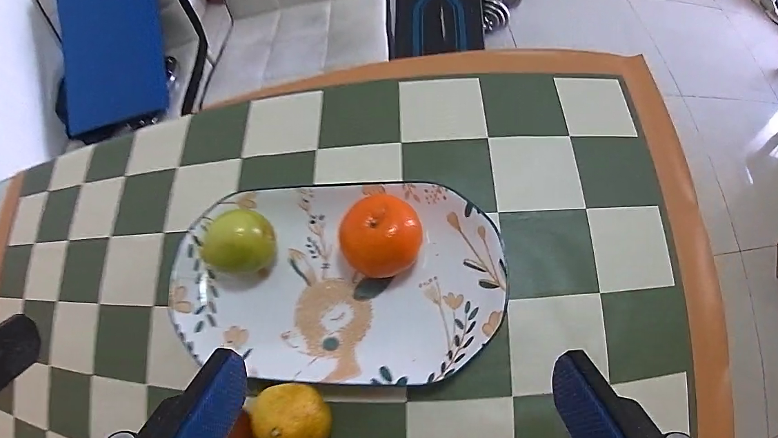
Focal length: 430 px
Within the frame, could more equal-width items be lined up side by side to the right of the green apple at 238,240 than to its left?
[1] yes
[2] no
1
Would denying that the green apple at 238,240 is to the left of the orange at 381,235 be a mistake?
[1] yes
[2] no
1
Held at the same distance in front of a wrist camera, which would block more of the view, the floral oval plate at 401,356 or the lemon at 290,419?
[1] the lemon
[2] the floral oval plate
2
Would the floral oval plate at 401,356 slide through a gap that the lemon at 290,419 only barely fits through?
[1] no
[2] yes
1
